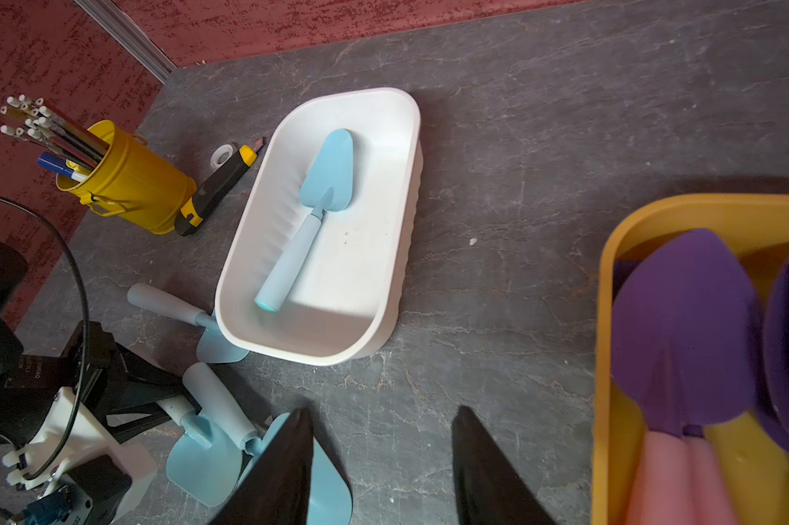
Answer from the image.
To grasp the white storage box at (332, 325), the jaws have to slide left.
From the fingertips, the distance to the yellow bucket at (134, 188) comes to 42.9 cm.
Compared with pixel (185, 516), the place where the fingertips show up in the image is higher.
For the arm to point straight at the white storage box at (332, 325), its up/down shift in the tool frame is 10.7 cm down.
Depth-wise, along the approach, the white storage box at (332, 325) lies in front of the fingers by 17.5 cm.
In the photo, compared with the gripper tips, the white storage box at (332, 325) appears higher.
